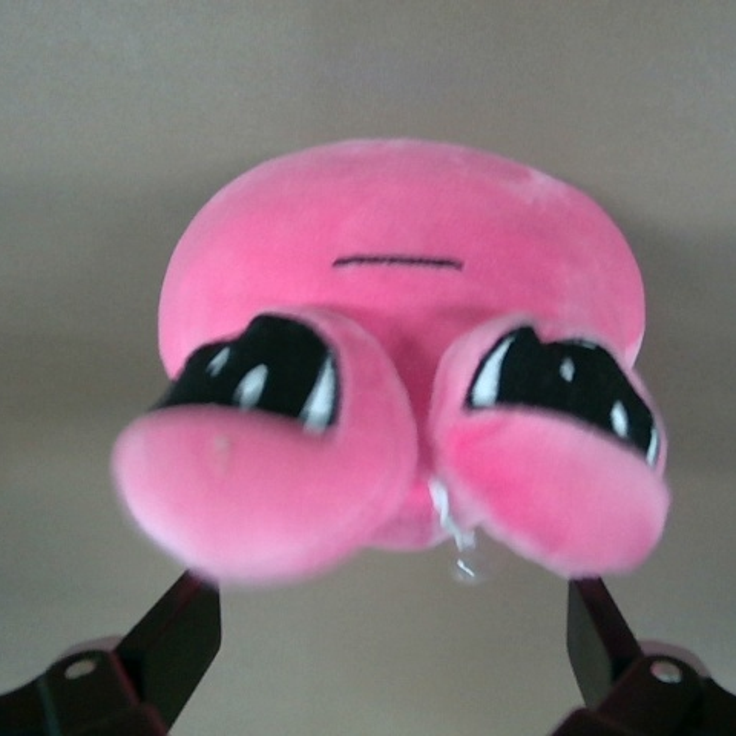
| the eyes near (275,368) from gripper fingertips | 7.2 cm |
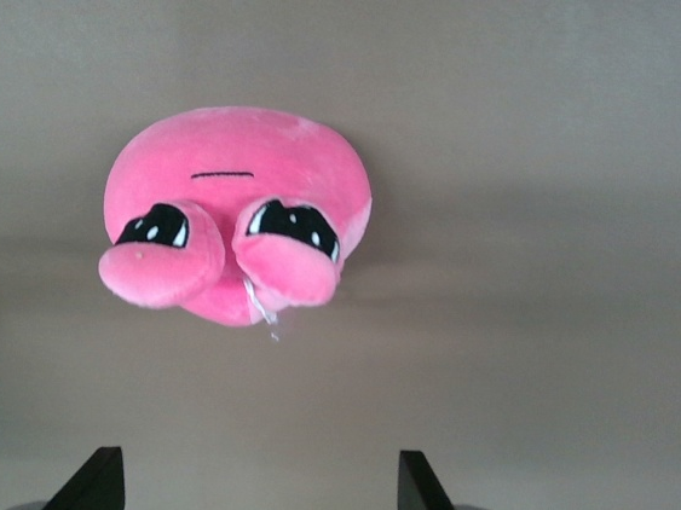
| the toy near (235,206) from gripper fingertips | 14.3 cm |
